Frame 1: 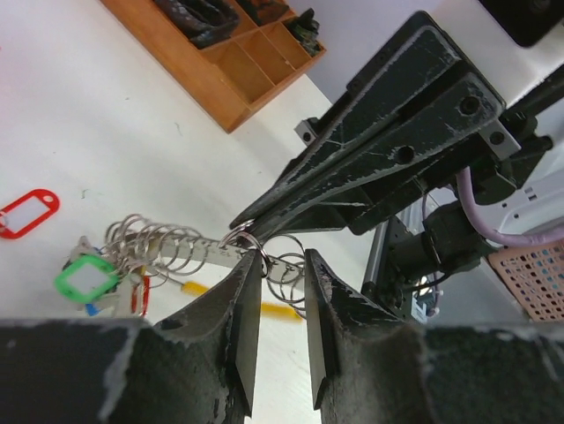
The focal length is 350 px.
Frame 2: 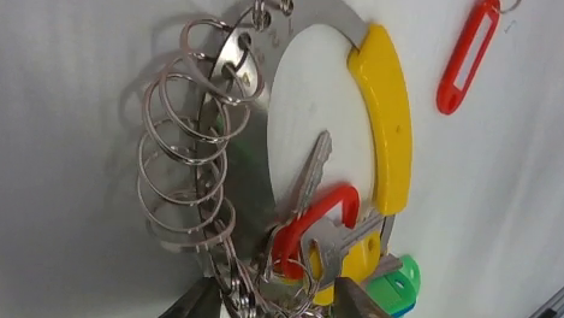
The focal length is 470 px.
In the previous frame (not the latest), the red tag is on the left.
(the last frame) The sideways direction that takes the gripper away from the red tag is left.
